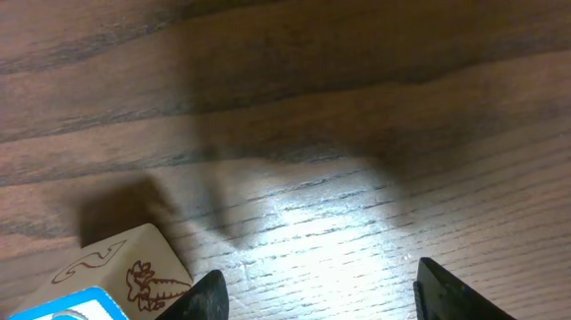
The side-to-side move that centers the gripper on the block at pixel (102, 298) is 53 mm left.
